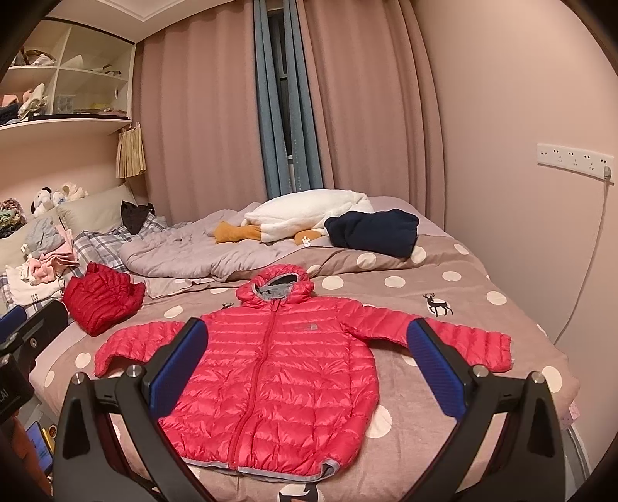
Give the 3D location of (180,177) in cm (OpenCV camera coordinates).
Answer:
(-94.5, -57.4, 150.6)

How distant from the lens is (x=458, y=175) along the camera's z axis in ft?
4.022

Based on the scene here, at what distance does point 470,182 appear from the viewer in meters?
1.104

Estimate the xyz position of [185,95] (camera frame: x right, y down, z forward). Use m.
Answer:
(-0.899, -1.164, 1.273)

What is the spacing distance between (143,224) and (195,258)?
2.321 feet

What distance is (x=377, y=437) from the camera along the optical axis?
0.876 ft

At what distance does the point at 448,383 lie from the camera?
0.070m

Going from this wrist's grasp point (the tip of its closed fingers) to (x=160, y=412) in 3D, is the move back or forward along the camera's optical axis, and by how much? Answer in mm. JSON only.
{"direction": "back", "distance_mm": 71}

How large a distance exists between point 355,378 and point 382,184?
1326 millimetres

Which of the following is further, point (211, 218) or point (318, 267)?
point (211, 218)

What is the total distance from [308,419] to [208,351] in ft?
0.854

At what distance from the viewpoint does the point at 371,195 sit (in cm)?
147.8

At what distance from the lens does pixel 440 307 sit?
542mm

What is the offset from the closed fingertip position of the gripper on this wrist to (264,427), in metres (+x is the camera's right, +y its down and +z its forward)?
(-0.065, 0.210, 0.142)

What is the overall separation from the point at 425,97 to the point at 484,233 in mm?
962

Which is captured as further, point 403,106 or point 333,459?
point 403,106

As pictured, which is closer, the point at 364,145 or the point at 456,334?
the point at 456,334

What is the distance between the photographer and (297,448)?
249 mm

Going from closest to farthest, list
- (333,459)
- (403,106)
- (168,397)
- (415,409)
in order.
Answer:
(168,397) → (333,459) → (415,409) → (403,106)

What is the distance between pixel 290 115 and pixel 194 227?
0.921 metres

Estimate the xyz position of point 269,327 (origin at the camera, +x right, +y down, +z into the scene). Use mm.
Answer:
(-92, 170, 536)

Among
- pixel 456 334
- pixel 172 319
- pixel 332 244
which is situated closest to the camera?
pixel 456 334

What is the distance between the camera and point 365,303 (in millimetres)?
618

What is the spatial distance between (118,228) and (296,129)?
1289mm

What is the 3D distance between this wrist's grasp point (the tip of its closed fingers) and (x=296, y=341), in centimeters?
38.0

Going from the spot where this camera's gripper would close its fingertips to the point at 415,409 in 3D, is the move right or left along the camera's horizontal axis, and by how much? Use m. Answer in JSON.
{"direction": "right", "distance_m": 0.174}

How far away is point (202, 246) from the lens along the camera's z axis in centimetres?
107.8
